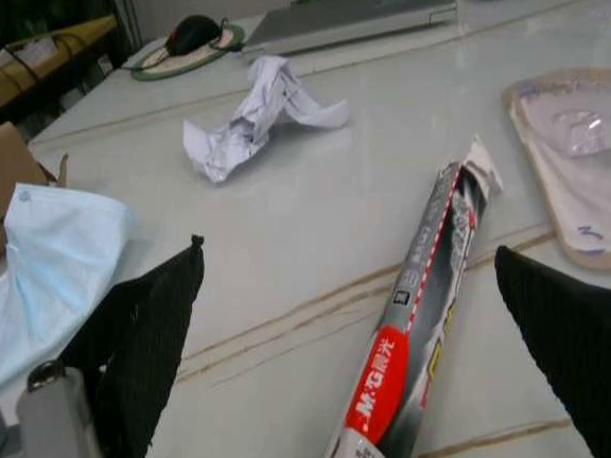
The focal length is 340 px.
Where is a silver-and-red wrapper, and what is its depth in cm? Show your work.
Position in the image: (417, 333)
Endpoints: (387, 304), (447, 328)
Span in the image = √((447 − 387)² + (328 − 304)²) = 65 px
Physical span ≈ 3.1 cm
Depth = focal length × physical span ÷ span in the image = 340 × 3.1 ÷ 65 = 16.2 cm
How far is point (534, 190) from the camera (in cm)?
23.1
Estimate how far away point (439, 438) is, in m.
0.15
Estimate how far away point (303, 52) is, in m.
0.50
